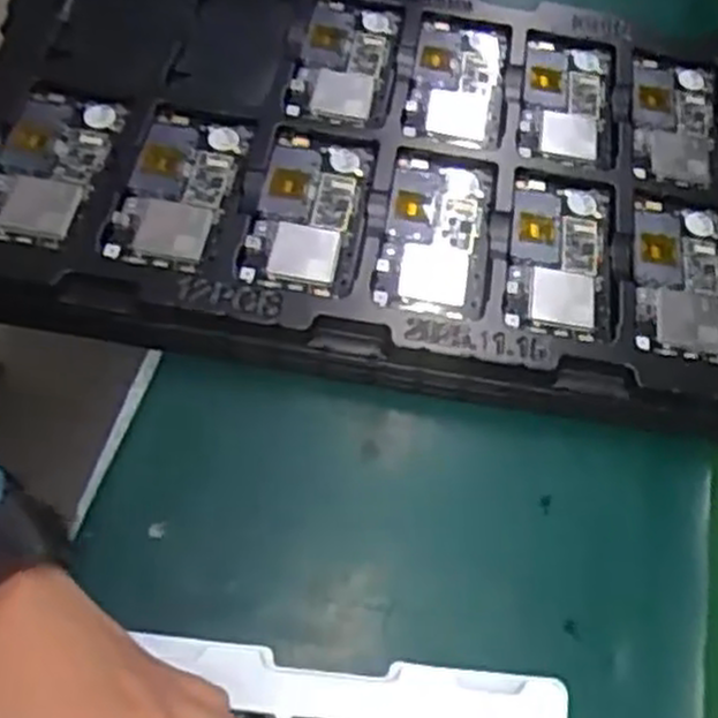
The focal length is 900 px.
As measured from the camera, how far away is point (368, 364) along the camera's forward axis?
0.554 meters

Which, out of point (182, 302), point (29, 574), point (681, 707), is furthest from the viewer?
point (182, 302)

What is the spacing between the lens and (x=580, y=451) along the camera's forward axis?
22.04 inches

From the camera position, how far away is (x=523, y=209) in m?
0.592

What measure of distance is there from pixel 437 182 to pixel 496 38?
150 millimetres

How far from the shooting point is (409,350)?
1.765ft

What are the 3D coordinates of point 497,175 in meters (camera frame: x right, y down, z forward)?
(0.095, -0.126, 0.607)

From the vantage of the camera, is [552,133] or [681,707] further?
[552,133]

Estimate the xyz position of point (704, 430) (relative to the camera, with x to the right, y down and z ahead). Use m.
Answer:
(0.215, 0.045, 0.553)

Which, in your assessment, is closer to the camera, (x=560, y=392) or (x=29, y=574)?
(x=29, y=574)

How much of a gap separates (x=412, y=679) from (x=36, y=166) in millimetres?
383

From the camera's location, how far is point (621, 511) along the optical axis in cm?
54.0

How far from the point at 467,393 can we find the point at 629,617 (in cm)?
15.9

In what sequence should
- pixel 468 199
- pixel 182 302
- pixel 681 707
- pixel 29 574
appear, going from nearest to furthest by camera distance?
pixel 29 574 < pixel 681 707 < pixel 182 302 < pixel 468 199

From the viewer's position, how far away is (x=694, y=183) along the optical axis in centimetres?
61.3

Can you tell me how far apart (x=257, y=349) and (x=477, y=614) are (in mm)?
200

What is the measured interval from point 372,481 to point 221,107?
27.1 cm

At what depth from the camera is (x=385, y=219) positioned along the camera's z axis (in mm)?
582

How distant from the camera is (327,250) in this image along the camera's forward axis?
565mm

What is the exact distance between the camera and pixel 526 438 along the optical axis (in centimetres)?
56.5

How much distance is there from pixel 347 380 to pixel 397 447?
52 mm

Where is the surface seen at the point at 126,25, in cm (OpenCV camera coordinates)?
(-17.4, -25.0, 67.1)

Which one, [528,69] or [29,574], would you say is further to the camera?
[528,69]
